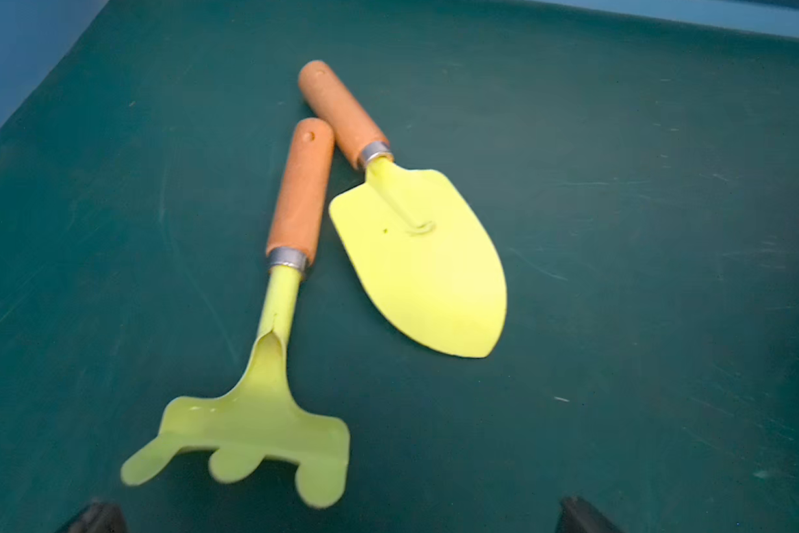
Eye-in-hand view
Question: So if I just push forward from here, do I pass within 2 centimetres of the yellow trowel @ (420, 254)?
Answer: no

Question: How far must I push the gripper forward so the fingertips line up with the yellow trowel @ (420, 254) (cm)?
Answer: I'd say 11.7 centimetres.

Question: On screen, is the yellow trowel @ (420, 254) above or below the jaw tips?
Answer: In the photo, the yellow trowel @ (420, 254) is above the jaw tips.

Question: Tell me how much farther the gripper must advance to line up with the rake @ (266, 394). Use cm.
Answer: Close to 6.2 centimetres.

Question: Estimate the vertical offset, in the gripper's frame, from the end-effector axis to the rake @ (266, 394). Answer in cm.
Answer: It's 3.0 centimetres down in the gripper's frame.

